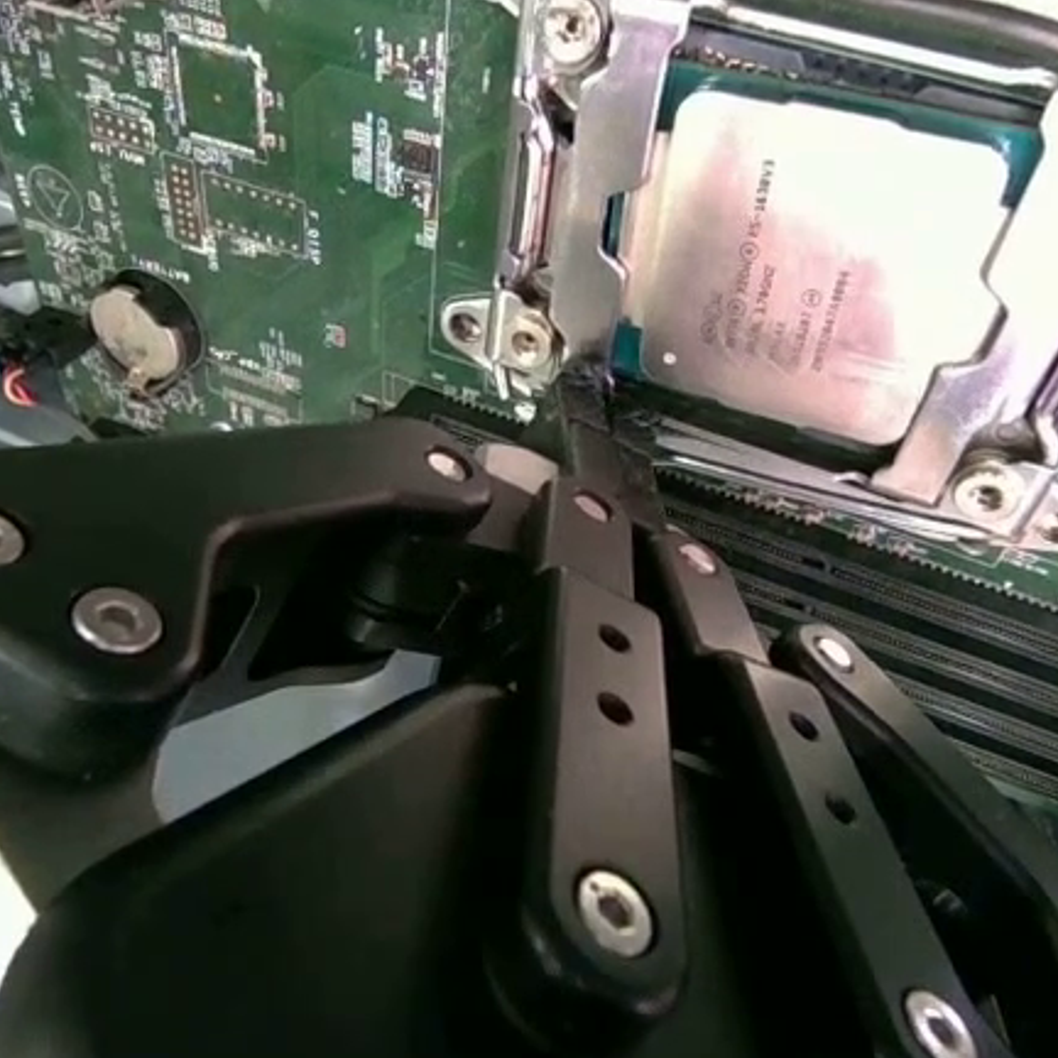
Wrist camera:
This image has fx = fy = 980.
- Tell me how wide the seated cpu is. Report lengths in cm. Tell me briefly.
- Edge to edge, the seated cpu spans 4.6 cm.
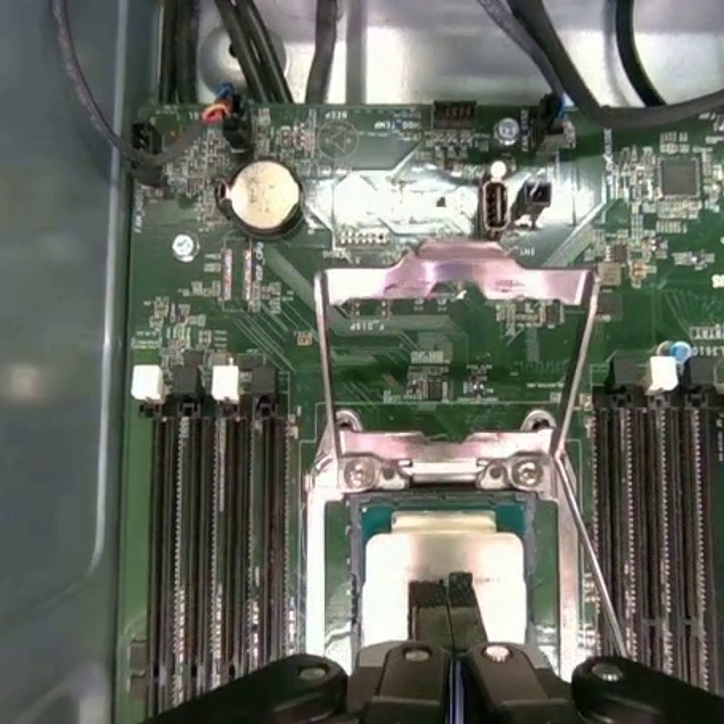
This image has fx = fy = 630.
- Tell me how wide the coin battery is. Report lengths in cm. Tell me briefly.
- Edge to edge, the coin battery spans 2.1 cm.
